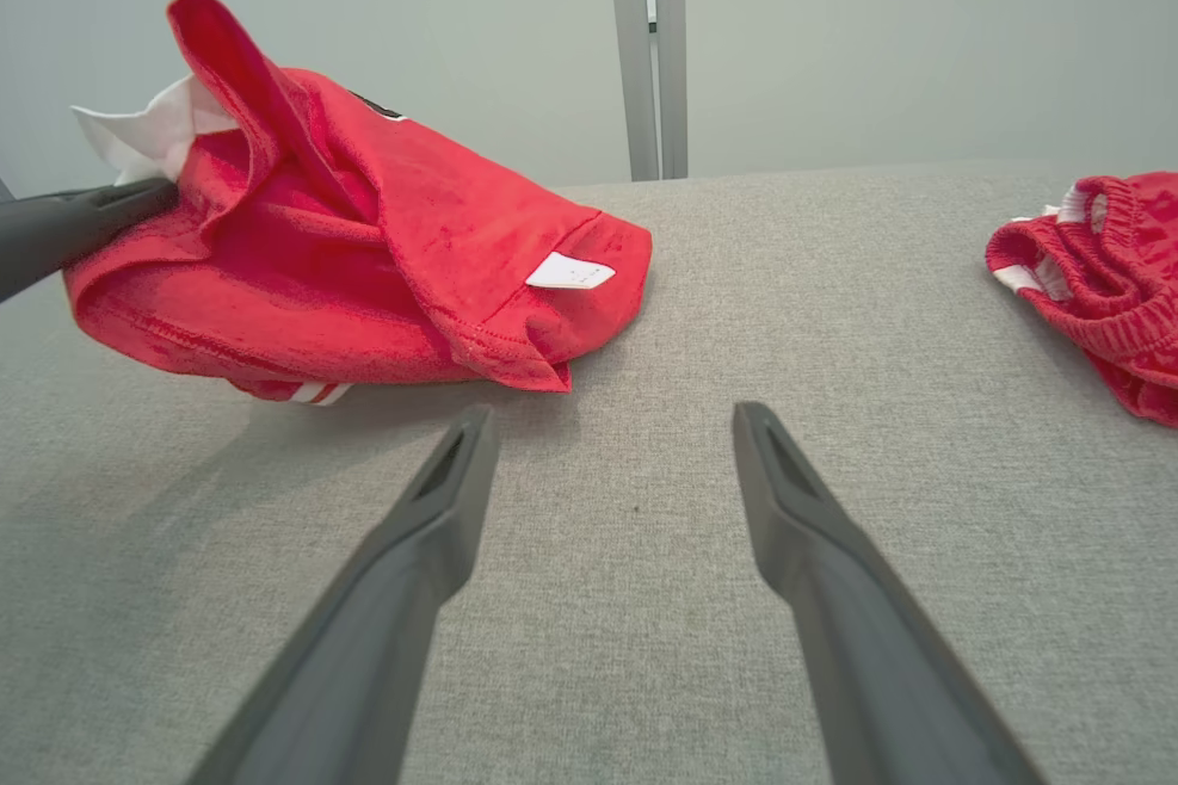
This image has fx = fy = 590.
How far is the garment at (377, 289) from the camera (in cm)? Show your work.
Physical size ≈ 20.0 cm
Endpoints: (82, 129), (567, 392)
Size in the image = sqrt((567 - 82)^2 + (392 - 129)^2) = 552 px
Distance = focal length * physical size / size in the image = 590 * 20.0 / 552 = 21.4 cm
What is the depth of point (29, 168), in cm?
84.9
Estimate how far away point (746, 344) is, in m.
0.282
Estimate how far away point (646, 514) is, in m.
0.221
